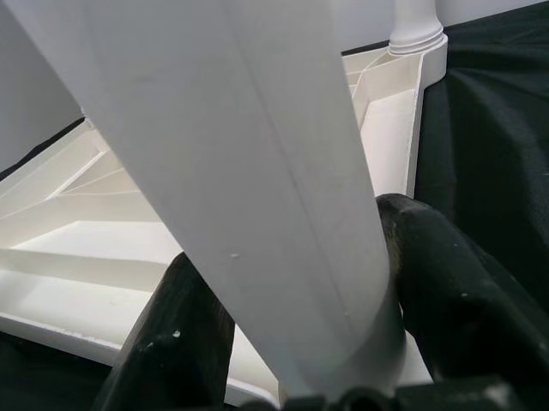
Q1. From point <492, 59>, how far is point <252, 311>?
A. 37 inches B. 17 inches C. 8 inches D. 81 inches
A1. B

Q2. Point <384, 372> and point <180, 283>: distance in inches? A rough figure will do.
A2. 2 inches.

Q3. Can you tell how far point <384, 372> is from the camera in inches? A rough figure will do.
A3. 3 inches.

